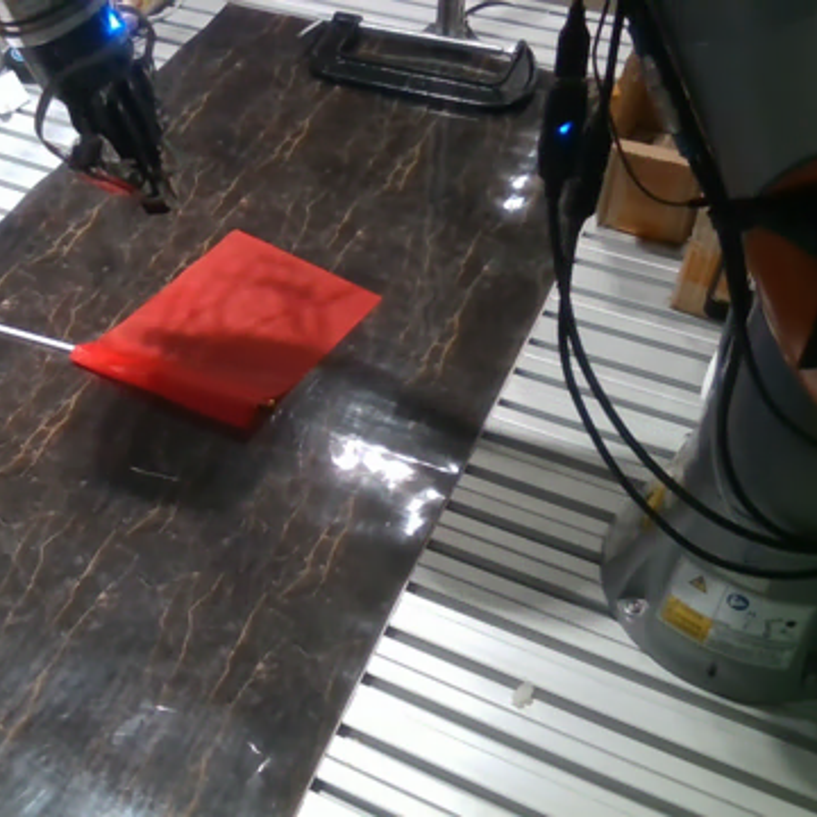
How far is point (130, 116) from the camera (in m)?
0.774
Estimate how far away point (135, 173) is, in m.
0.777
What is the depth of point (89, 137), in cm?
73.7
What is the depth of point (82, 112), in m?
0.726
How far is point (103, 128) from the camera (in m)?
0.741
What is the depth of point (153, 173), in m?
0.816
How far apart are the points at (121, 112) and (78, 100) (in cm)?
3.7
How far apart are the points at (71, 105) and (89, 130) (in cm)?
2.0
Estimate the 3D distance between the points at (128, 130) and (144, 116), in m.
0.027
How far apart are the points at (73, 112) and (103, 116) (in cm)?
2.2
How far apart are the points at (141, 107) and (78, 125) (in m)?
0.061
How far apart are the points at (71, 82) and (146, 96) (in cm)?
10.0
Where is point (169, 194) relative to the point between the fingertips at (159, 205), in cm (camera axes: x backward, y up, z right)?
0.4, 0.8, 0.8
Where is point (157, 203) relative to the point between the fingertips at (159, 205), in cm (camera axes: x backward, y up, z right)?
1.7, -0.2, 0.0
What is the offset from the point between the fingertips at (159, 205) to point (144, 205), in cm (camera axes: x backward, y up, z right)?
1.8, -0.4, -1.0
